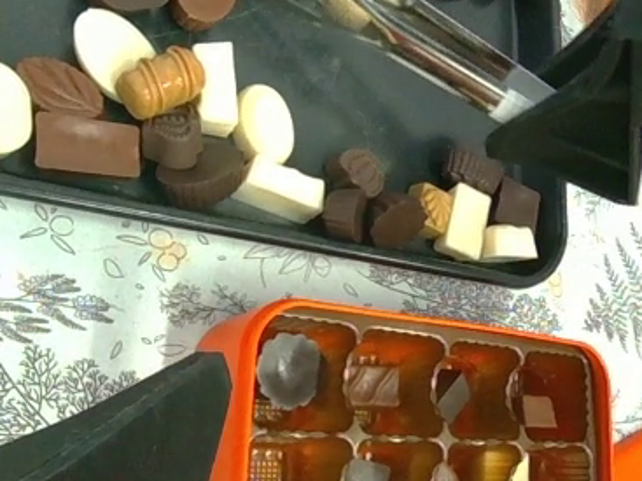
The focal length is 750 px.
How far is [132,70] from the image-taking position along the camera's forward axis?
302 mm

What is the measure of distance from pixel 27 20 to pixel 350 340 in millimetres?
176

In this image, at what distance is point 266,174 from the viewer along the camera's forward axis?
1.069 feet

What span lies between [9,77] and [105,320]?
0.09 metres

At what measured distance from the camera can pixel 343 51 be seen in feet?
1.26

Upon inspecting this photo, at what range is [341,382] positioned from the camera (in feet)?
1.00

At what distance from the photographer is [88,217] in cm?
31.0

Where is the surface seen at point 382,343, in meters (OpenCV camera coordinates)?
(0.026, 0.043, 0.312)

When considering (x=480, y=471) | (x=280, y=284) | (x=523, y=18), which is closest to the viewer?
(x=480, y=471)

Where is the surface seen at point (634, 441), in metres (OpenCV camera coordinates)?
(0.183, 0.118, 0.412)

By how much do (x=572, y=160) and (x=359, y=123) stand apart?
0.349 feet

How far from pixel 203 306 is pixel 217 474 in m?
0.08

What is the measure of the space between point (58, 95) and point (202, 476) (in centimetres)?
20.0

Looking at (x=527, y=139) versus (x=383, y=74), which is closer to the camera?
(x=527, y=139)

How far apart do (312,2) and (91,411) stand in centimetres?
27.8

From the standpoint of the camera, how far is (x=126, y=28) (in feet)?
1.04

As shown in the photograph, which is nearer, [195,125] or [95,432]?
[95,432]

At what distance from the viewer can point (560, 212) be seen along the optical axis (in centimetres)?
39.7

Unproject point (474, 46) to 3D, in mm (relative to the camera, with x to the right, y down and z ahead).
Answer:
(73, -91, 350)

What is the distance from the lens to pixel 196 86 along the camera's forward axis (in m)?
0.31

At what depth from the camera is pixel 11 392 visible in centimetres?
28.4

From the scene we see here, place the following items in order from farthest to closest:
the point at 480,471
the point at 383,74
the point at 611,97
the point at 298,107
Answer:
1. the point at 383,74
2. the point at 298,107
3. the point at 480,471
4. the point at 611,97

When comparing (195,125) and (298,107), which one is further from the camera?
(298,107)
